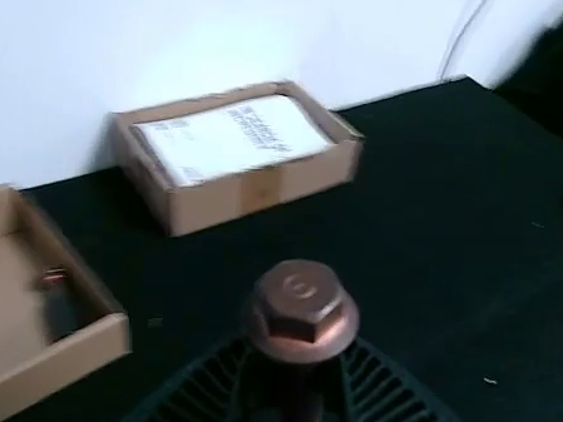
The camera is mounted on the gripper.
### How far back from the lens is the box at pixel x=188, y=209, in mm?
450

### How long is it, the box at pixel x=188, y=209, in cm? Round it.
21

